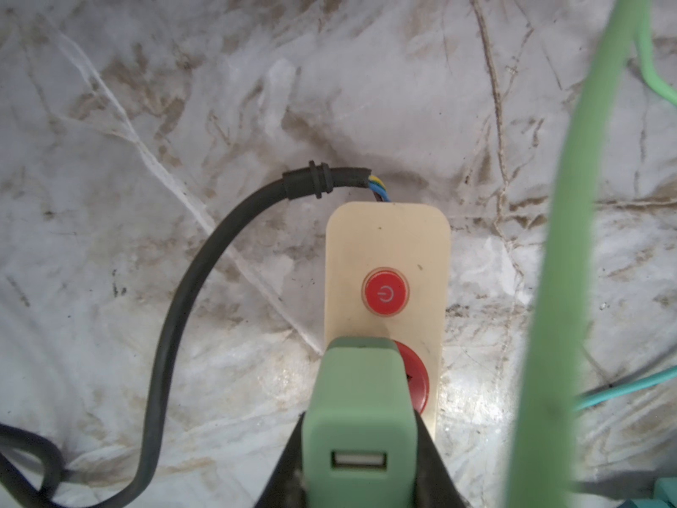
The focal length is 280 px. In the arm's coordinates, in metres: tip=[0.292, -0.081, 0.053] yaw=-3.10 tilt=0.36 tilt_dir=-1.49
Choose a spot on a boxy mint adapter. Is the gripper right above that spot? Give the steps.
Boxy mint adapter: at (361, 396)
Going straight down, the gripper lands at: (360, 425)
Error right in the picture ≈ 0.001 m
Error up in the picture ≈ 0.022 m
Picture right, in the arm's axes = (cos(yaw), sin(yaw)) = (cos(-3.10), sin(-3.10)) = (-0.999, -0.042)
Picture up, in the arm's axes = (-sin(yaw), cos(yaw)) = (0.042, -0.999)
Move = error right * picture right + error up * picture up = 0.001 * (-0.999, -0.042) + 0.022 * (0.042, -0.999) = (0.000, -0.022) m
New position = tip + move = (0.292, -0.081) + (0.000, -0.022) = (0.292, -0.103) m
Length of the move = sqrt(0.000^2 + (-0.022)^2) = 0.022 m
Lined up (within 0.02 m)? 0.022 >= 0.02, so no
